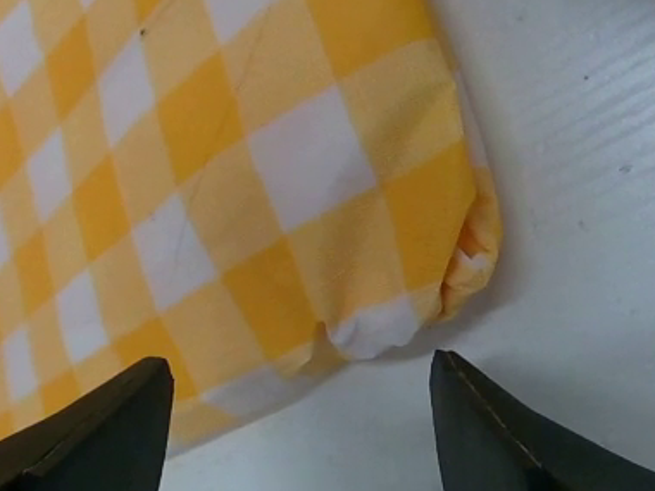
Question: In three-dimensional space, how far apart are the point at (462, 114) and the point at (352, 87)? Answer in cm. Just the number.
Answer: 2.7

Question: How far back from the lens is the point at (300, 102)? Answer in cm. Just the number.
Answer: 17.0

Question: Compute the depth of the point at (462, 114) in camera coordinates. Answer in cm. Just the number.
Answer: 15.5

